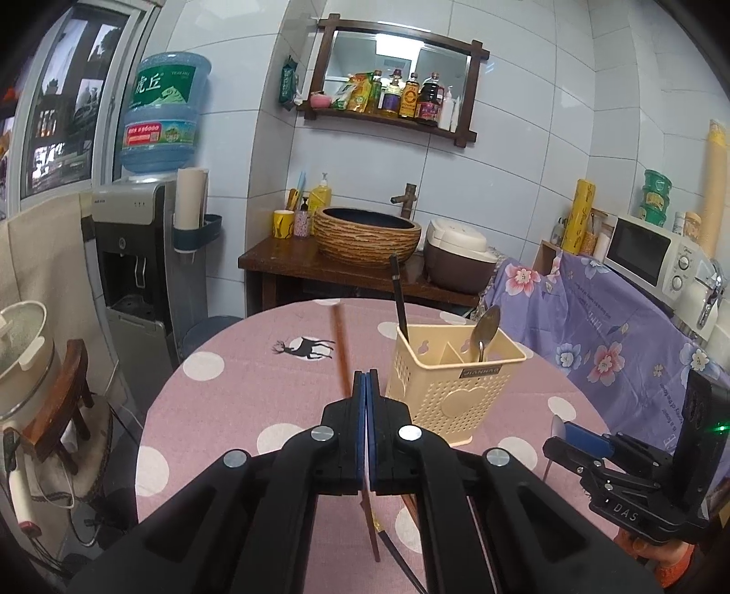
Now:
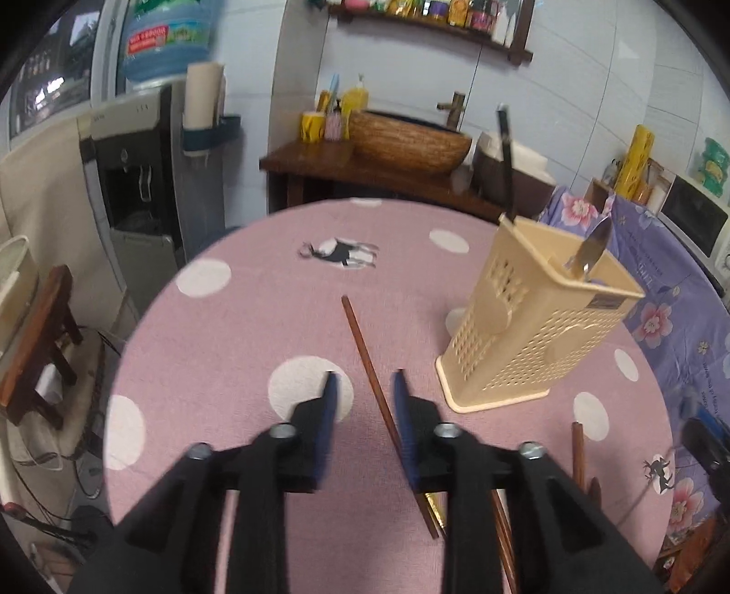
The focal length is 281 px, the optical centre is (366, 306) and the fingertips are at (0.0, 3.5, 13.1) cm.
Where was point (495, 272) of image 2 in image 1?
[397, 362]
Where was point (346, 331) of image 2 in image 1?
[310, 406]
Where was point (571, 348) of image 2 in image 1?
[469, 405]
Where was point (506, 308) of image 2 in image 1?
[403, 384]
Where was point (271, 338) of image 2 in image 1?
[256, 411]
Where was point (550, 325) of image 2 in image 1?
[432, 393]
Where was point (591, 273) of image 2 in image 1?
[488, 349]
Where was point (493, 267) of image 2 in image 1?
[396, 360]
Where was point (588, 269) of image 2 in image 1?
[483, 347]
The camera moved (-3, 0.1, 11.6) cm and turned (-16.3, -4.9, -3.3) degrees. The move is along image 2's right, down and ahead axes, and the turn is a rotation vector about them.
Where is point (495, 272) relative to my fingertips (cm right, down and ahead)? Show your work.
In image 1: (397, 362)
Lens distortion: too large to triangulate
Estimated depth ≈ 17.1 cm
Right of the camera ≈ 8.6 cm
Down from the camera ≈ -2.3 cm
From the fingertips = (right, down, depth) - fingertips = (8.6, -2.3, 17.1) - (0.0, 3.5, 13.1) = (8.6, -5.8, 4.0) cm
If I closed now, would that point be between the fingertips? no
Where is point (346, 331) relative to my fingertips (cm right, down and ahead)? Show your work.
In image 1: (310, 406)
Lens distortion: too large to triangulate
Estimated depth ≈ 27.2 cm
Right of the camera = (x - centre x) * depth / focal length = (346 - 366) * 27.2 / 281 = -1.9 cm
Down from the camera = (y - centre y) * depth / focal length = (331 - 306) * 27.2 / 281 = 2.4 cm
From the fingertips = (right, down, depth) - fingertips = (-1.9, 2.4, 27.2) - (0.0, 3.5, 13.1) = (-1.9, -1.1, 14.1) cm
If I closed now, would that point be between the fingertips? no
